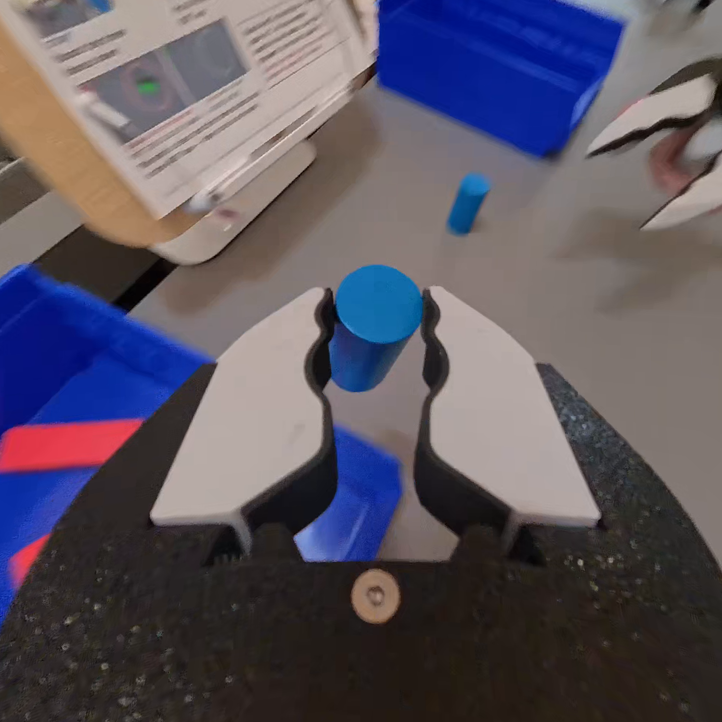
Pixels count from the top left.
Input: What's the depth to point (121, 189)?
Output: about 26.6 centimetres
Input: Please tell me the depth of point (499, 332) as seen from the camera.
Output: about 10.1 centimetres
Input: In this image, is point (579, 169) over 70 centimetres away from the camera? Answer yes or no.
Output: no
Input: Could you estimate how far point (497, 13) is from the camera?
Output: about 54.3 centimetres
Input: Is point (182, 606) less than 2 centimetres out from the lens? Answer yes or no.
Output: no
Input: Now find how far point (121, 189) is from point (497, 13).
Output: about 62.0 centimetres
